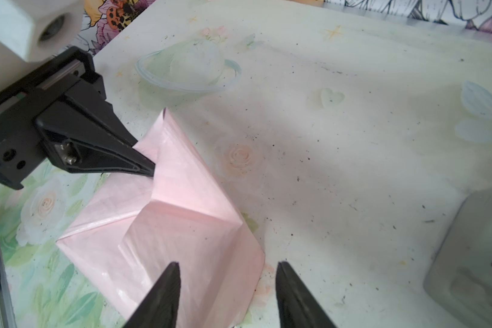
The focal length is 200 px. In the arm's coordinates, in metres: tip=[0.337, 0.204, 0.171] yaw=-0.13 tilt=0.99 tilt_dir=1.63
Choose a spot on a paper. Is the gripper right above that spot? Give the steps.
Paper: pixel (186, 211)
Going straight down, the gripper lands at: (265, 274)
Offset right in the picture ≈ -0.032 m
Offset up in the picture ≈ 0.034 m
Picture right, in the arm's axes = (cos(yaw), sin(yaw)) = (cos(-0.13), sin(-0.13)) = (0.992, -0.130)
Picture up, in the arm's axes = (-sin(yaw), cos(yaw)) = (0.130, 0.992)
Move = offset right · picture right + offset up · picture up = -0.032 · (0.992, -0.130) + 0.034 · (0.130, 0.992) = (-0.027, 0.038) m
New position = tip + move = (0.337, 0.204) + (-0.027, 0.038) = (0.310, 0.242) m
Distance to move = √((-0.027)² + 0.038²) = 0.047 m
Lined up (within 0.02 m)? 0.047 ≥ 0.02, so no
